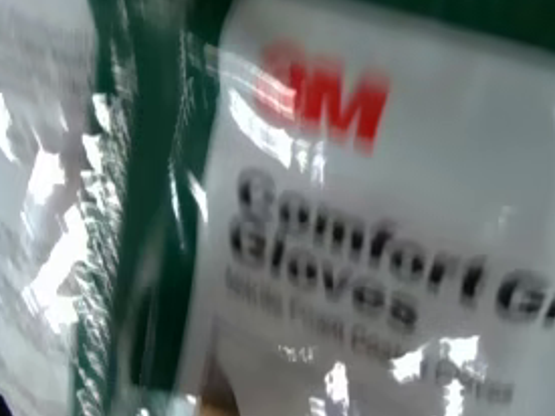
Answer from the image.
the surface at 319,71 depth	3.5 in
the surface at 342,85 → the surface at 440,160 length	0.7 in
the surface at 410,180 distance from lens	3.4 in
